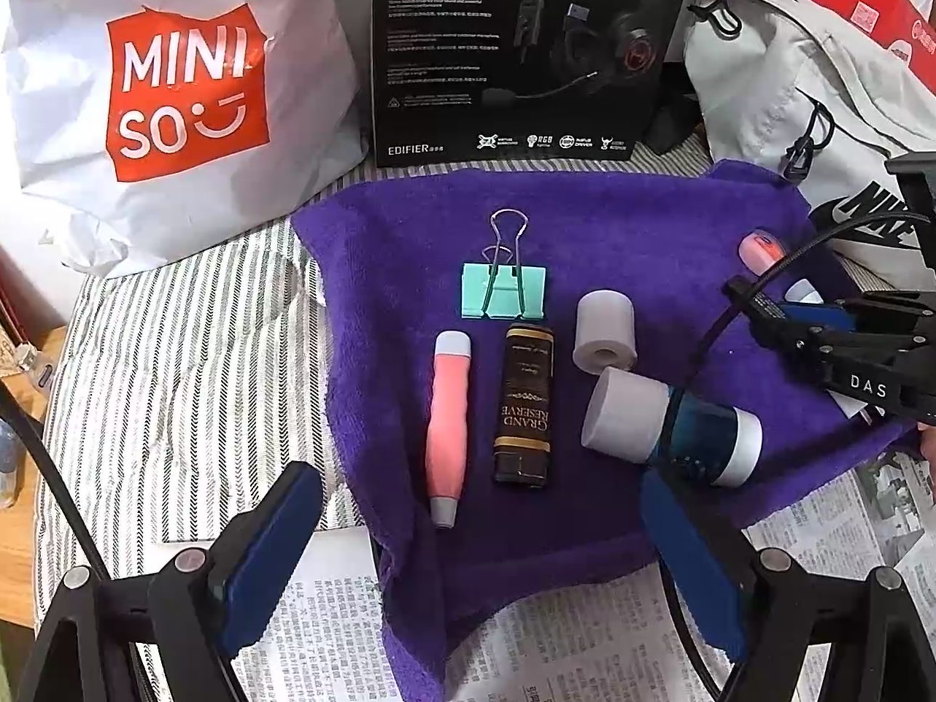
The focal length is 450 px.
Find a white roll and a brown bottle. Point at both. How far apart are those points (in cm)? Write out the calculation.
White roll: at (605, 332), depth ≈ 19.6 cm
Brown bottle: at (524, 405), depth ≈ 19.0 cm
Difference in the image plane ≈ 4.9 cm
Depth difference = 19.6 − 19.0 = 0.6 cm
Distance = √(difference in the image plane² + depth difference²) = √(4.9² + 0.6²) = 4.9 cm
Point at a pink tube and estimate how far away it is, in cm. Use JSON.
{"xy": [450, 423], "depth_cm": 18.1}
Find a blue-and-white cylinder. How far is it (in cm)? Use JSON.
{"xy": [673, 434], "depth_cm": 16.4}
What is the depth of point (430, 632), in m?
0.111
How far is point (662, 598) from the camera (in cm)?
15.9
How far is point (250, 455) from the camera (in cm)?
17.9
